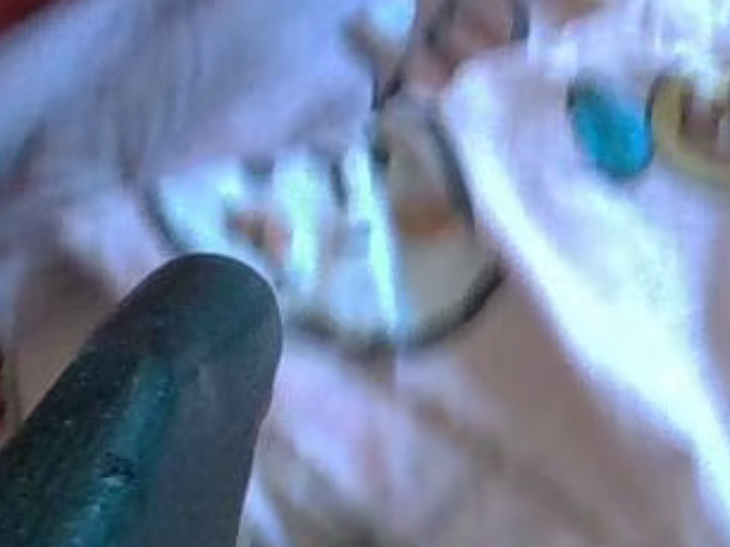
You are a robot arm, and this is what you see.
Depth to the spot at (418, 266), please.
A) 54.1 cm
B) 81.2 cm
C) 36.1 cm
C
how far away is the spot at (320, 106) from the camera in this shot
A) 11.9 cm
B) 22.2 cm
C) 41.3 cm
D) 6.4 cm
C
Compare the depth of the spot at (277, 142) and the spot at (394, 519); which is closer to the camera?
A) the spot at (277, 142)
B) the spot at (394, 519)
B
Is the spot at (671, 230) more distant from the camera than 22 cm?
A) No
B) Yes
B
